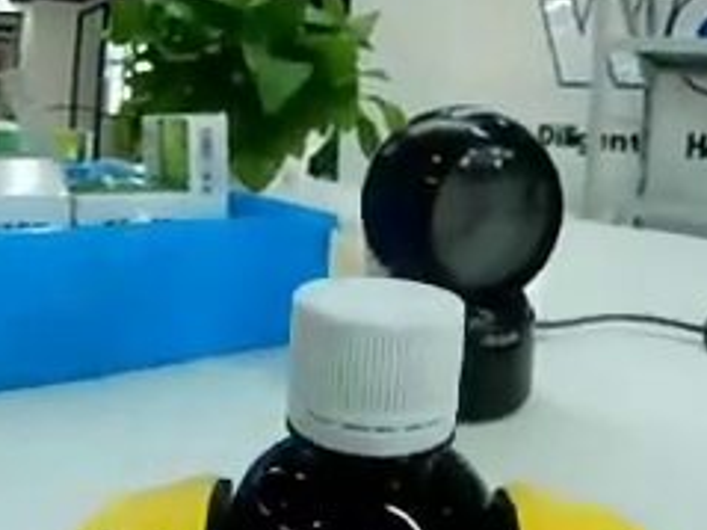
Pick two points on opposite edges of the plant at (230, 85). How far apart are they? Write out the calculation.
Real span ~ 24.9 cm
Edges: (127, 102), (361, 64)
Apparent span = sqrt((361 - 127)**2 + (102 - 64)**2) = 237 px
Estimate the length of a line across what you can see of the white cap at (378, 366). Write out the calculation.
Real span ~ 2.6 cm
Edges: (290, 363), (458, 370)
Apparent span = sqrt((458 - 290)**2 + (370 - 363)**2) = 168 px
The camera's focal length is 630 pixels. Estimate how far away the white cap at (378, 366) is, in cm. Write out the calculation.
Distance from the camera = focal length * real span / apparent span = 630 * 2.6 / 168 = 9.8 cm
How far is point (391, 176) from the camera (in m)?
0.28
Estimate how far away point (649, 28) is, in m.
2.43
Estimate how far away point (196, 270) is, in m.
0.30
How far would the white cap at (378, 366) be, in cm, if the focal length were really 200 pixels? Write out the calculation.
Distance from the camera = focal length * real span / apparent span = 200 * 2.6 / 168 = 3.1 cm
